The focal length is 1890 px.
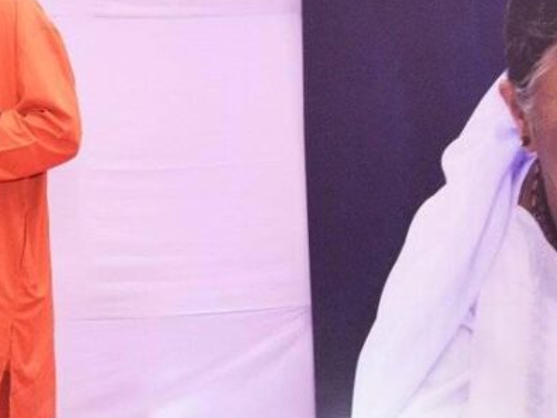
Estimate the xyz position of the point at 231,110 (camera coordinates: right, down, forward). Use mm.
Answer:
(-204, -429, 8315)

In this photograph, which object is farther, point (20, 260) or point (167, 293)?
point (167, 293)

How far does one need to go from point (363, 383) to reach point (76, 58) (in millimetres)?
1849

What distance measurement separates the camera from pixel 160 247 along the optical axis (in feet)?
26.6

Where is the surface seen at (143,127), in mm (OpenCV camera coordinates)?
(-580, -349, 8117)

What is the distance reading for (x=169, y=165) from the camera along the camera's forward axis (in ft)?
26.8

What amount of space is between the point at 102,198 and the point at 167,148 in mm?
374

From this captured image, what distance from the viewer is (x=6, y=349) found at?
3364 mm

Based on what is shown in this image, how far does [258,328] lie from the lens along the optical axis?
8.30m

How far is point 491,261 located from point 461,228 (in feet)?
0.67

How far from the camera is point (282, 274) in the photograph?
8.35m

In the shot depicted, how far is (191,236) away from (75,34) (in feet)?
3.27

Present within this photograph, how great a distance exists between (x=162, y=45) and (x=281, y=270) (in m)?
1.11

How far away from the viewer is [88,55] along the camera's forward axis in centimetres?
804

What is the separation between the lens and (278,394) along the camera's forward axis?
8.32 meters

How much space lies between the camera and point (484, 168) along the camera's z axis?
7803 mm

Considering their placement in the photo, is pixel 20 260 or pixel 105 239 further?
pixel 105 239

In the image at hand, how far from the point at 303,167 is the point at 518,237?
1213 mm

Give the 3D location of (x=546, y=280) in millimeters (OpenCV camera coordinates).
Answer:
(1048, 281, 7535)

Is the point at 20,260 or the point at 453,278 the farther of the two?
the point at 453,278

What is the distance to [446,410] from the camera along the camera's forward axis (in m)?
7.83
